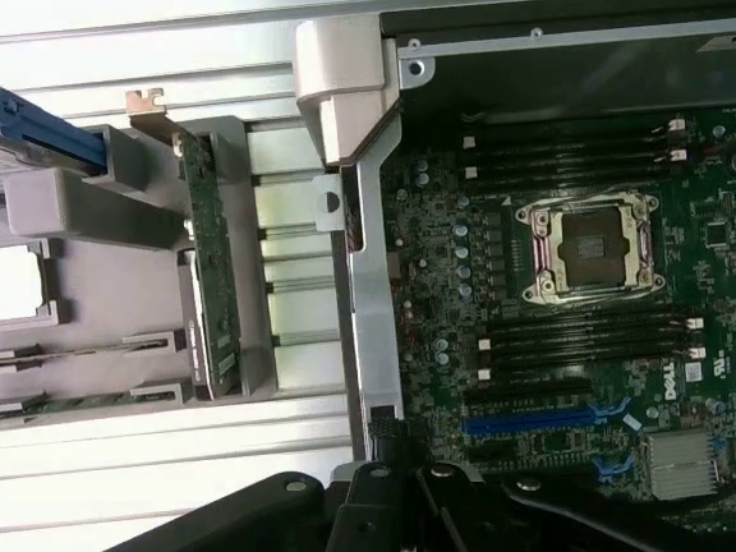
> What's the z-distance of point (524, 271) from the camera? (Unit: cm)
roughly 35 cm
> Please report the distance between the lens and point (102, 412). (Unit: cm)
roughly 37 cm
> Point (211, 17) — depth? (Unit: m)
roughly 0.37 m
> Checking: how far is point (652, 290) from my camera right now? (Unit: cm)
roughly 35 cm
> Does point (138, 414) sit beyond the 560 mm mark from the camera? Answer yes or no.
no
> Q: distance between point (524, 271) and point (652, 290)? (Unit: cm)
roughly 9 cm
